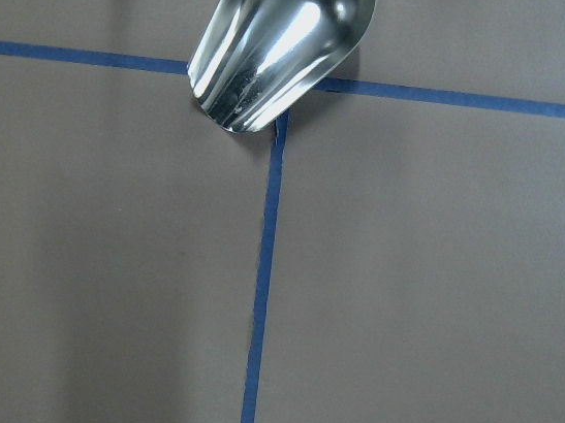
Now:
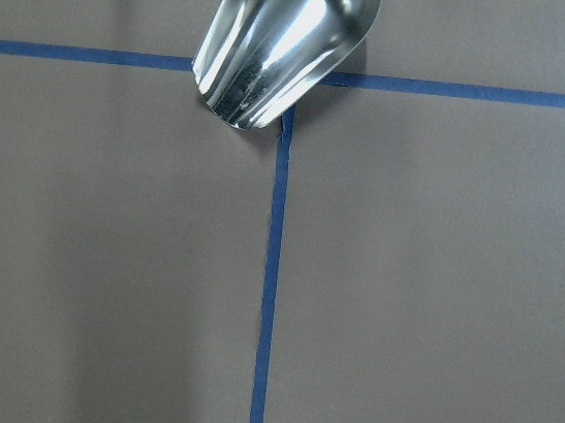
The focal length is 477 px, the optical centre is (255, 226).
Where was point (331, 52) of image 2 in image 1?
[324, 57]
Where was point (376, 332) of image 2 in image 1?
[366, 335]
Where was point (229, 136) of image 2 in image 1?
[223, 140]
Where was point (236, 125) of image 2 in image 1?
[230, 129]
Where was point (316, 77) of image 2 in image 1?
[310, 82]
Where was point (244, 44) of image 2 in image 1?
[239, 49]
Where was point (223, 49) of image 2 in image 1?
[218, 53]
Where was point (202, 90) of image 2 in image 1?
[197, 93]
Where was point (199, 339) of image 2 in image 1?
[191, 341]
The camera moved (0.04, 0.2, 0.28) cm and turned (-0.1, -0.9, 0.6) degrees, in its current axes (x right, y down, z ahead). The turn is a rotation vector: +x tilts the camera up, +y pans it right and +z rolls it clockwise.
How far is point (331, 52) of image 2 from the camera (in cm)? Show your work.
In image 1: (324, 57)
Lens distortion: small
With the camera's turn undone = (324, 57) rotated by (0.1, 0.9, -0.6) degrees = (330, 55)
Shift in y = 55 − 52 = 3 px, too small to triangulate
Estimated depth ≈ 32.8 cm
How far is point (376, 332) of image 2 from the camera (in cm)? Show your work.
In image 1: (366, 335)
Lens distortion: small
With the camera's turn undone = (366, 335) rotated by (0.1, 0.9, -0.6) degrees = (375, 333)
Shift in x = 375 − 376 = -1 px, too small to triangulate
Estimated depth ≈ 35.8 cm
